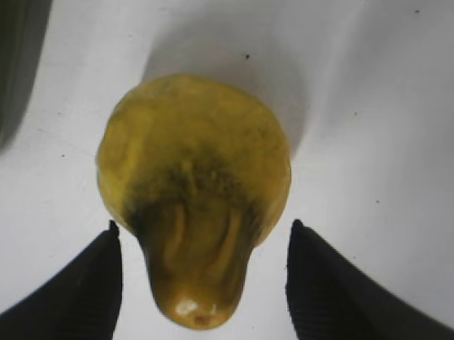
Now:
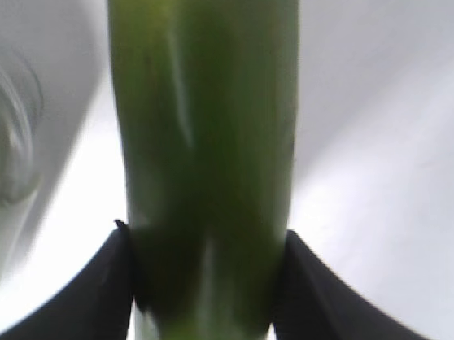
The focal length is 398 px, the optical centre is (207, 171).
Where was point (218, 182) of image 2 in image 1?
out of view
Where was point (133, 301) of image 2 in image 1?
on the gripper
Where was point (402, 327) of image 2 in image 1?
on the gripper
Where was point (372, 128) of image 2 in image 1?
out of view
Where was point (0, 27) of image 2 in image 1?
out of view
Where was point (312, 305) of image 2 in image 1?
on the gripper
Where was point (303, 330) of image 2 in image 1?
on the gripper
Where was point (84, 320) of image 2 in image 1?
on the gripper
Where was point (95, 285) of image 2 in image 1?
on the gripper
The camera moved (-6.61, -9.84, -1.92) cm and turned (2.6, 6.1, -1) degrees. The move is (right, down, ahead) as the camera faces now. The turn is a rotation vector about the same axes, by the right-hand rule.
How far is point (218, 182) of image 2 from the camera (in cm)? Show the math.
Same point in image 1: out of view, so can't triangulate
Depth ≈ 8.9 cm
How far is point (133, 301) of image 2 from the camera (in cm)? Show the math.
Same point in image 1: it moves with the camera, so can't triangulate
Depth ≈ 10.7 cm
